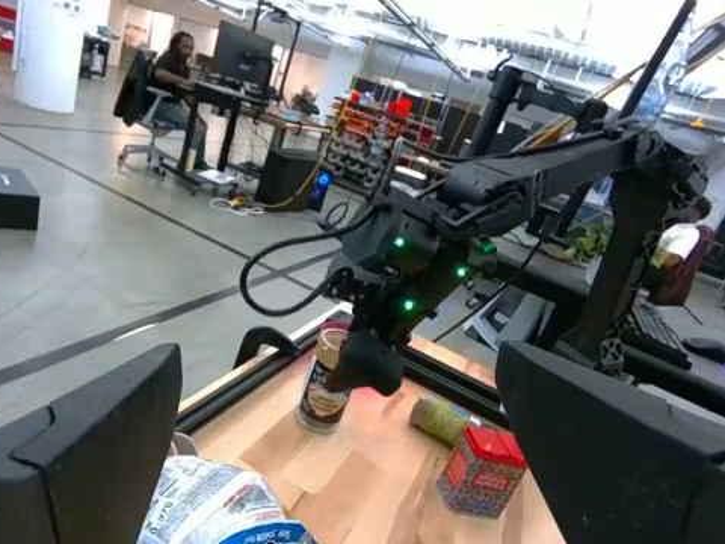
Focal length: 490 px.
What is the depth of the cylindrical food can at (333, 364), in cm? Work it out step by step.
Physical span ≈ 13.0 cm
Endpoints: (314, 431), (345, 324)
Span in the image = √((345 − 314)² + (431 − 324)²) = 111 px
Depth = focal length × physical span / span in the image = 490 × 13.0 / 111 = 57.4 cm
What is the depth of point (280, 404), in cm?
60.3
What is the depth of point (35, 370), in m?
1.757
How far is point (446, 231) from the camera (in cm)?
43.1
